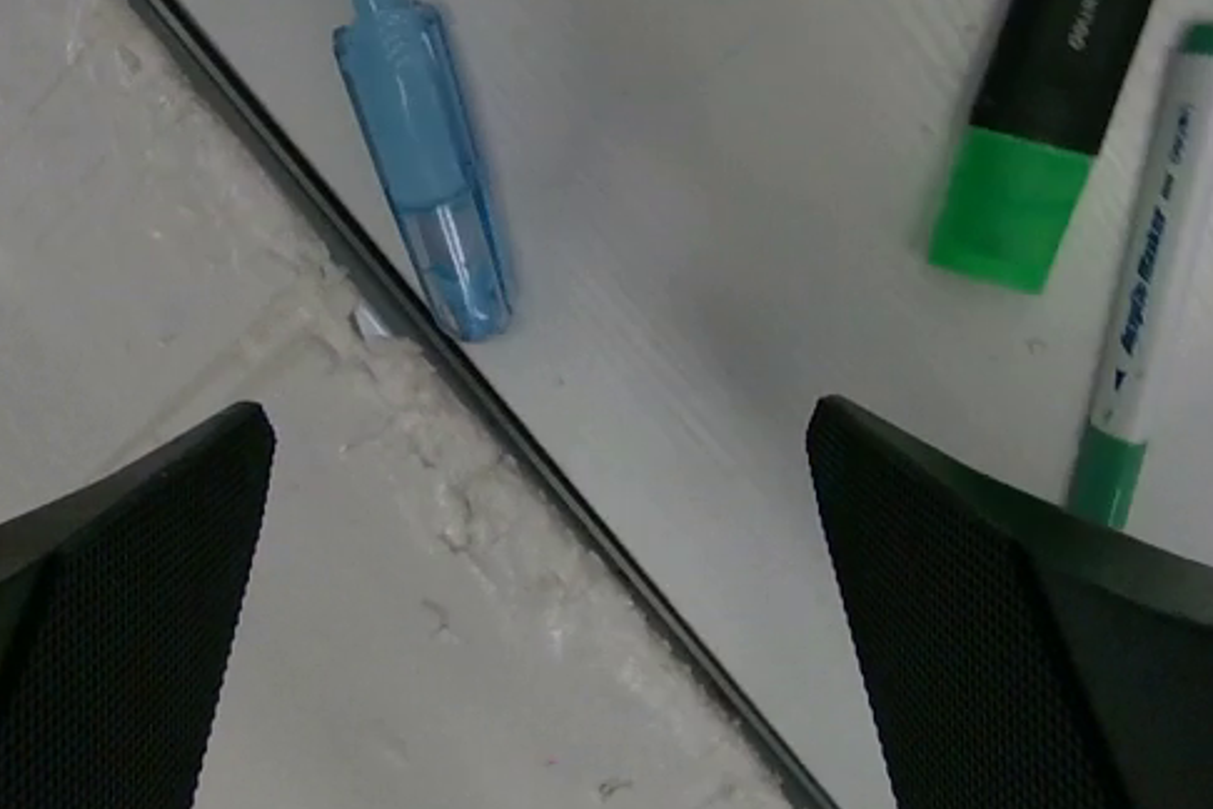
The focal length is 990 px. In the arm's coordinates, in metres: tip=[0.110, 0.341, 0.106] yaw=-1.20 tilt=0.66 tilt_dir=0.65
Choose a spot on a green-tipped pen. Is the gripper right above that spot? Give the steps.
Green-tipped pen: pixel (1159, 265)
Going straight down, the gripper lands at: (630, 258)
Error right in the picture ≈ 0.117 m
Error up in the picture ≈ 0.005 m
Picture right, in the arm's axes = (cos(yaw), sin(yaw)) = (cos(-1.20), sin(-1.20)) = (0.362, -0.932)
Picture up, in the arm's axes = (-sin(yaw), cos(yaw)) = (0.932, 0.362)
Move = error right × picture right + error up × picture up = 0.117 × (0.362, -0.932) + 0.005 × (0.932, 0.362) = (0.047, -0.107) m
Goal = tip + move = (0.110, 0.341) + (0.047, -0.107) = (0.157, 0.234) m
Length of the move = √(0.047² + (-0.107)²) = 0.117 m
Lined up (within 0.02 m)? 0.117 ≥ 0.02, so no
